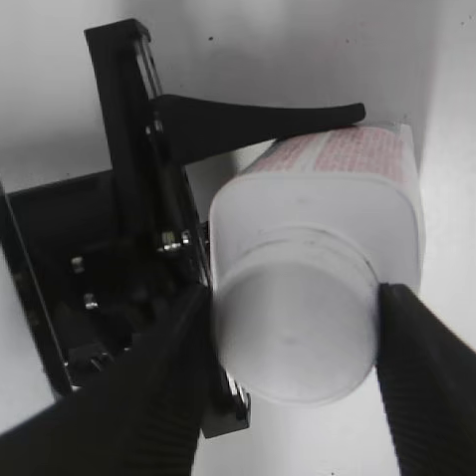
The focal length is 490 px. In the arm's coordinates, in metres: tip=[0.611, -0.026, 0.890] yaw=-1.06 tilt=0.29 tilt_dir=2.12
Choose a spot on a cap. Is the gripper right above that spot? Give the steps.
Cap: at (295, 332)
Spot straight below the gripper: (297, 321)
Gap right in the picture ≈ 0.004 m
Gap up in the picture ≈ 0.008 m (measured in the arm's xy plane; from this camera angle, the point appears below the landing spot)
Picture right, in the arm's axes = (cos(yaw), sin(yaw)) = (cos(-1.06), sin(-1.06)) = (0.489, -0.872)
Picture up, in the arm's axes = (-sin(yaw), cos(yaw)) = (0.872, 0.489)
Move = gap right × picture right + gap up × picture up = 0.004 × (0.489, -0.872) + 0.008 × (0.872, 0.489) = (0.009, 0.000) m
Target = tip + move = (0.611, -0.026) + (0.009, 0.000) = (0.620, -0.026) m
Distance to move = √(0.009² + 0.000²) = 0.009 m
Lined up (within 0.02 m)? 0.009 < 0.02, so yes
